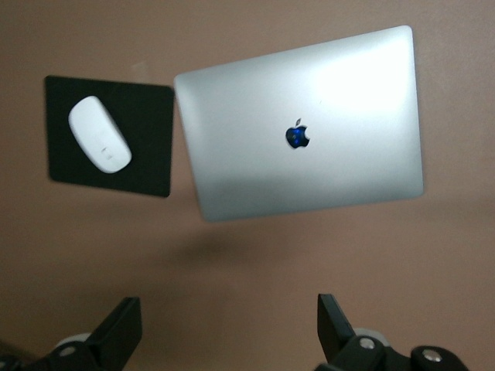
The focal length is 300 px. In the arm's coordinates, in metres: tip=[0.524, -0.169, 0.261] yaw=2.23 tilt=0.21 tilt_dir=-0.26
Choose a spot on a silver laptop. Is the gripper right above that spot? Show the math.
Silver laptop: pixel (308, 127)
Spot straight below the gripper: (273, 193)
Error right in the picture ~ 0.045 m
Error up in the picture ~ 0.089 m
Picture right, in the arm's axes = (cos(yaw), sin(yaw)) = (cos(2.23), sin(2.23)) = (-0.612, 0.790)
Picture up, in the arm's axes = (-sin(yaw), cos(yaw)) = (-0.790, -0.612)
Move = error right * picture right + error up * picture up = 0.045 * (-0.612, 0.790) + 0.089 * (-0.790, -0.612) = (-0.098, -0.019) m
Target = tip + move = (0.524, -0.169) + (-0.098, -0.019) = (0.426, -0.188) m
Distance to move = sqrt((-0.098)**2 + (-0.019)**2) = 0.100 m
Lined up (within 0.02 m)? 0.100 >= 0.02, so no
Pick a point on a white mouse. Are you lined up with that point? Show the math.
White mouse: pixel (95, 131)
Spot straight below the gripper: (273, 193)
Error right in the picture ~ -0.254 m
Error up in the picture ~ 0.089 m
Picture right, in the arm's axes = (cos(yaw), sin(yaw)) = (cos(2.23), sin(2.23)) = (-0.612, 0.790)
Picture up, in the arm's axes = (-sin(yaw), cos(yaw)) = (-0.790, -0.612)
Move = error right * picture right + error up * picture up = -0.254 * (-0.612, 0.790) + 0.089 * (-0.790, -0.612) = (0.085, -0.255) m
Target = tip + move = (0.524, -0.169) + (0.085, -0.255) = (0.609, -0.424) m
Distance to move = sqrt(0.085**2 + (-0.255)**2) = 0.269 m
Lined up (within 0.02 m)? 0.269 >= 0.02, so no
